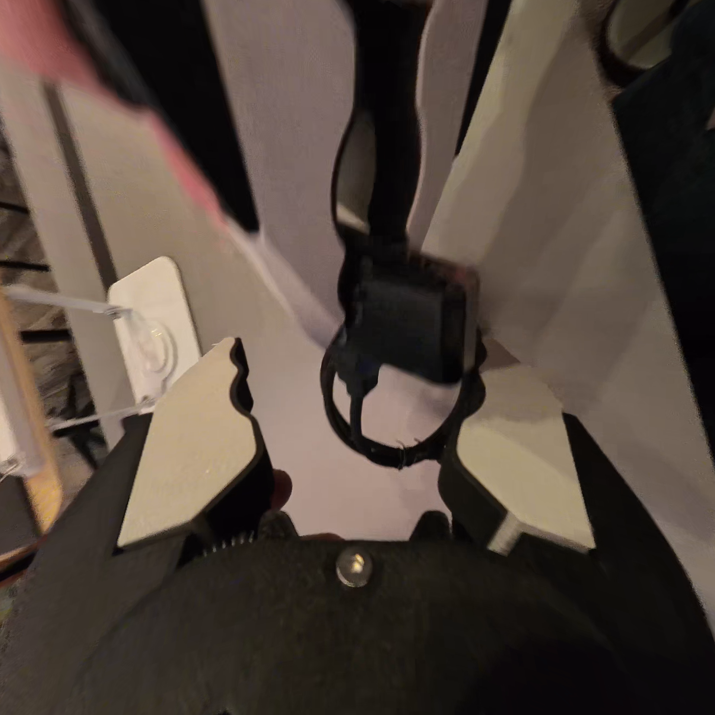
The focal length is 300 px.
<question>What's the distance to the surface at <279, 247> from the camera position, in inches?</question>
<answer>Approximately 2.6 in</answer>
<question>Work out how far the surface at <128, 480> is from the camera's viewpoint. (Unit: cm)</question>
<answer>Approximately 6.6 cm</answer>
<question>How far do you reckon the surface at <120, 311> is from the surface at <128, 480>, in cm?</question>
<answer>Approximately 46.4 cm</answer>
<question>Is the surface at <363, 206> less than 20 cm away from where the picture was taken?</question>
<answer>Yes</answer>
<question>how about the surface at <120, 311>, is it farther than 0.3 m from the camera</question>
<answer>Yes</answer>
